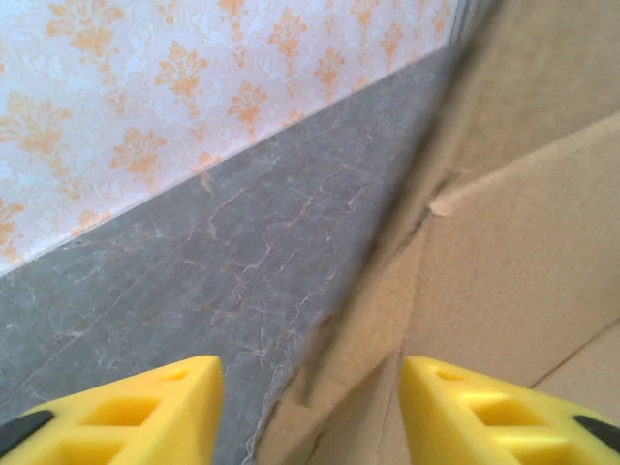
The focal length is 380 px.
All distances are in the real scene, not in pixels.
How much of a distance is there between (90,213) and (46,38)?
6.23 inches

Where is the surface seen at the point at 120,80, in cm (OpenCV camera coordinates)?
(-16.7, -13.8, 34.2)

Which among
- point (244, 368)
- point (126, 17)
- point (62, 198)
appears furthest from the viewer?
point (62, 198)

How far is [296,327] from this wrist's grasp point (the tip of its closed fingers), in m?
0.198

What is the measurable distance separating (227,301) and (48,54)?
0.239m

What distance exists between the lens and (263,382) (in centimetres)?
26.0

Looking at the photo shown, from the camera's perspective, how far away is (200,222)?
0.369 metres

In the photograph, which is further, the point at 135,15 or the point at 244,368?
the point at 135,15

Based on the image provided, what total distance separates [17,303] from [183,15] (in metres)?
0.291

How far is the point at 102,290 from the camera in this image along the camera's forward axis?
315 mm

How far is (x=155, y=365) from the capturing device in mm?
269

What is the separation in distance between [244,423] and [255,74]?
36.7 centimetres

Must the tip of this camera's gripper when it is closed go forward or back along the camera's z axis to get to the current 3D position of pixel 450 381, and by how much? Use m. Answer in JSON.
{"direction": "back", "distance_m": 0.018}

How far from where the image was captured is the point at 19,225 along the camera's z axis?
341 millimetres

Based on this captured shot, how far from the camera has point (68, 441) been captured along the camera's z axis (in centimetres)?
5.8

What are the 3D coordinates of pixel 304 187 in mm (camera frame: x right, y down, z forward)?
(-1, -48, 402)

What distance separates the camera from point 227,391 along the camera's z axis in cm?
25.6

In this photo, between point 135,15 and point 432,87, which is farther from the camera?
point 432,87

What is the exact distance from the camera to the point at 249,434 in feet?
0.778

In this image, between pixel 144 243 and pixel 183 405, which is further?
pixel 144 243

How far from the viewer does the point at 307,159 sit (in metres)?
0.437

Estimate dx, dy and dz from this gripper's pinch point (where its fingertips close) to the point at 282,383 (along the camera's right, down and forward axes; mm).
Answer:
(-17, 68, 166)

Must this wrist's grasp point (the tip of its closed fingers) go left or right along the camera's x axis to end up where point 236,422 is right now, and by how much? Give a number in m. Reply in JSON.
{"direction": "left", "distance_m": 0.045}

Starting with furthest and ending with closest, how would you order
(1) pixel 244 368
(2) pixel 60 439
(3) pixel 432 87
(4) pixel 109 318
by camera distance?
(3) pixel 432 87, (4) pixel 109 318, (1) pixel 244 368, (2) pixel 60 439

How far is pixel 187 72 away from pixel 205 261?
196mm

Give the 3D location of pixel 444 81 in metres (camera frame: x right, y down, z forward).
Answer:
(0.208, -0.227, 0.566)
